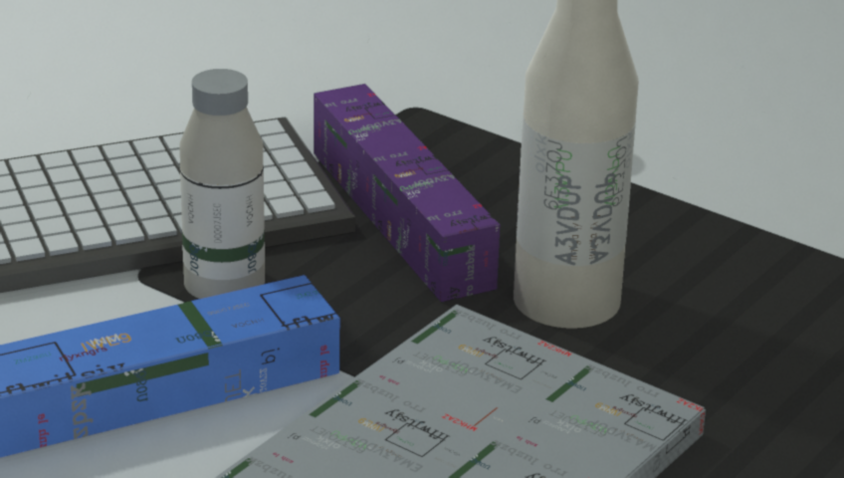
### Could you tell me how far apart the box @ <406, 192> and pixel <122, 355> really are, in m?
Pixel <122, 355> lies at a distance from the box @ <406, 192> of about 0.21 m.

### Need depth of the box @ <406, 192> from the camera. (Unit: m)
The scene depth at the box @ <406, 192> is 1.27 m.

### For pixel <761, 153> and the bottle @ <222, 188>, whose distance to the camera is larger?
Given pixel <761, 153> and the bottle @ <222, 188>, the farther one from the lens is pixel <761, 153>.

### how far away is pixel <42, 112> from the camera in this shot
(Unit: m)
Seen from the camera, pixel <42, 112> lies at a depth of 1.44 m.

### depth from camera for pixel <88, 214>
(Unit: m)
Pixel <88, 214> sits 1.30 m from the camera.

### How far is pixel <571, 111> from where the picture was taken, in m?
The camera is separated from pixel <571, 111> by 1.17 m.

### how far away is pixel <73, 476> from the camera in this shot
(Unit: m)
The camera sees pixel <73, 476> at a depth of 1.11 m.

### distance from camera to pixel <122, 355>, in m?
Along the camera's viewing axis, pixel <122, 355> is 1.14 m out.

